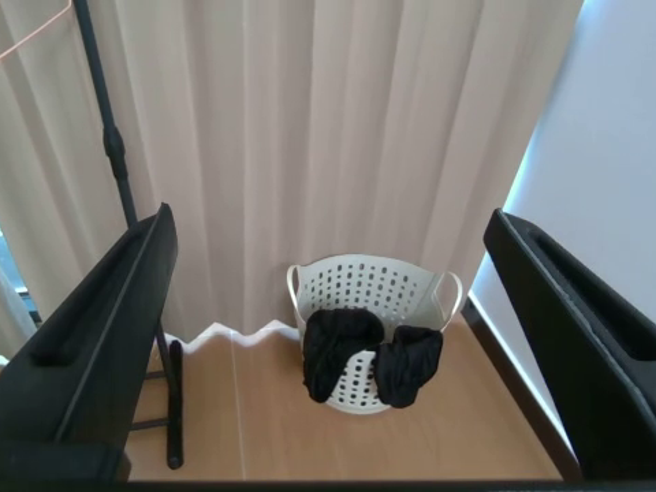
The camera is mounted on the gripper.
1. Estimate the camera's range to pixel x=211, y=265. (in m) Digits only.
1.298
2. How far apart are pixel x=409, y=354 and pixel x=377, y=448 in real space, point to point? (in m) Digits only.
0.336
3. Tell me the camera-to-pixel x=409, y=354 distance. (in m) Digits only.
1.068
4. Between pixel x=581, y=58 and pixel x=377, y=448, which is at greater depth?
pixel x=377, y=448
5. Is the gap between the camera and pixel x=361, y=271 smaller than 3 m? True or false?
True
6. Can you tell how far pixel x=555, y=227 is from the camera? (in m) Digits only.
1.182
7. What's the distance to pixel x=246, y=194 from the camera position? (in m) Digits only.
1.103
